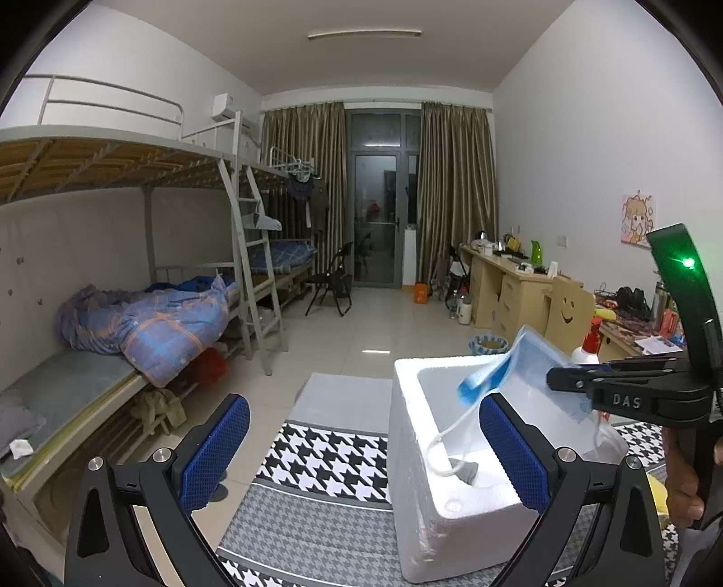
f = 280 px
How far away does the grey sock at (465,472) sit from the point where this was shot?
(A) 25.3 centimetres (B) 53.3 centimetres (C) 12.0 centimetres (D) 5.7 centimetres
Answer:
A
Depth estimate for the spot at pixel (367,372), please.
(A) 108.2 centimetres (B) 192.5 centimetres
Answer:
B
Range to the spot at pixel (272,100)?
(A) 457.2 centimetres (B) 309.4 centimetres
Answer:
B
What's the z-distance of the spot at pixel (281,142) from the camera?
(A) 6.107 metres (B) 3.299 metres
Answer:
B
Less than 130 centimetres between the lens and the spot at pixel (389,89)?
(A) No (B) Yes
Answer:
A
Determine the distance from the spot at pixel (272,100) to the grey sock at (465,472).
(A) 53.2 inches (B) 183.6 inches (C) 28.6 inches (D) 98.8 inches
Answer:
B
